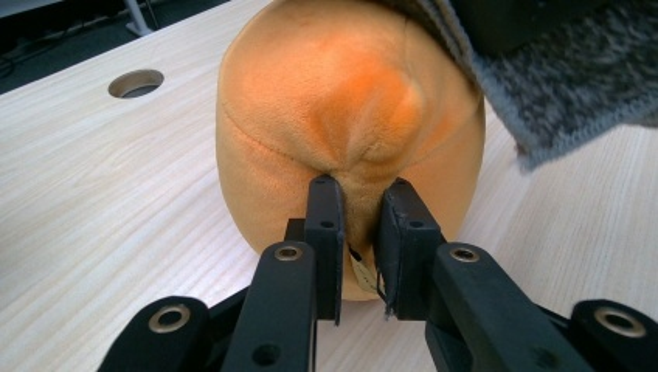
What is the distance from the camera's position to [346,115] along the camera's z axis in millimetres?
83

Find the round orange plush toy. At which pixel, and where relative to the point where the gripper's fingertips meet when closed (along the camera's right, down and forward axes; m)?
(349, 109), offset (-0.005, -0.026, -0.032)

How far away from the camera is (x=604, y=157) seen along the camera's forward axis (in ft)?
0.79

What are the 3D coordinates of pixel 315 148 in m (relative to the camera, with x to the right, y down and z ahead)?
(-0.003, -0.010, 0.087)

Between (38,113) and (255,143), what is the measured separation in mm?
303

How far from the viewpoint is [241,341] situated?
0.158 ft

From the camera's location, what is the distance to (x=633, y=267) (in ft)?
0.60

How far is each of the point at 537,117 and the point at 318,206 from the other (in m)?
0.07

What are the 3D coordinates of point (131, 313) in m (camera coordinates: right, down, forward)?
(-0.100, 0.065, 0.169)

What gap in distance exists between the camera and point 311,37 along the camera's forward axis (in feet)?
0.28

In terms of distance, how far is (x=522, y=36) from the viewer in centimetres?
9.0

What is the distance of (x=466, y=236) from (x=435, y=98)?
134 mm

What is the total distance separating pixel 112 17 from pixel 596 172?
240.3 cm

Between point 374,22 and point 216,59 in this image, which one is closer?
point 374,22

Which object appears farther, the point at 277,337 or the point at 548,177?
the point at 548,177

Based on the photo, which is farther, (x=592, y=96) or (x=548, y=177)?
(x=548, y=177)

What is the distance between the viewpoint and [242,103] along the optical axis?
0.09m

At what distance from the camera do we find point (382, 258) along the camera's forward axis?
8.9 centimetres
